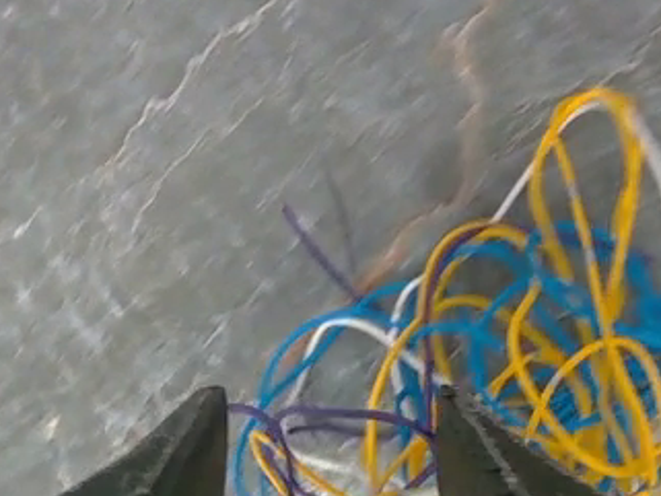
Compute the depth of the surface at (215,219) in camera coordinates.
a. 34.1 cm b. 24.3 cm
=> b.
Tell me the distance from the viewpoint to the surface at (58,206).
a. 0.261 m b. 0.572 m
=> a.
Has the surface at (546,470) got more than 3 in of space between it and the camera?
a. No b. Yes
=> b.
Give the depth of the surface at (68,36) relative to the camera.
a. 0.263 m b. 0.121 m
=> a.
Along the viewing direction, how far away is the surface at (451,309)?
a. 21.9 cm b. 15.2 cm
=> a.
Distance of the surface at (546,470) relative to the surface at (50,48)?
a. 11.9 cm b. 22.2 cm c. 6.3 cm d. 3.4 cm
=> b.
